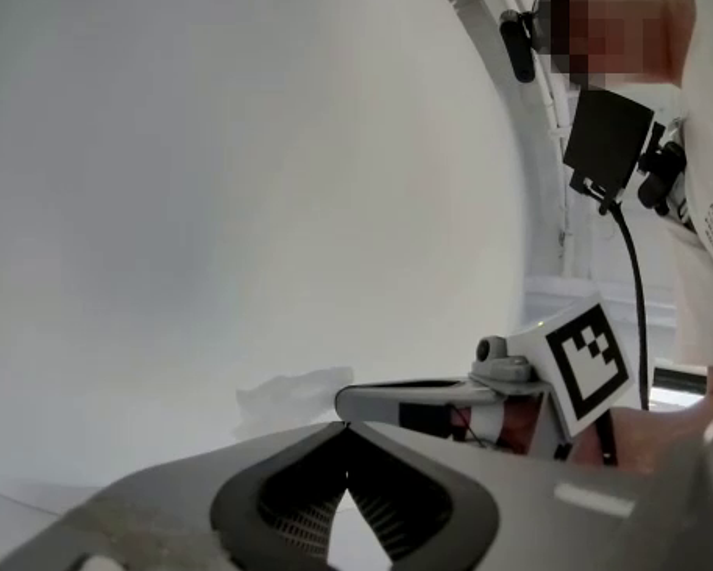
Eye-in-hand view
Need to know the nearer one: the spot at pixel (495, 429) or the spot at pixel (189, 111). The spot at pixel (495, 429)
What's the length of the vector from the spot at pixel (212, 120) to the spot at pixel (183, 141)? 45 mm
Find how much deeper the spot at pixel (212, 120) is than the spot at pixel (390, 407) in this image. 78 mm
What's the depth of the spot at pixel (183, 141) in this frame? 203 mm
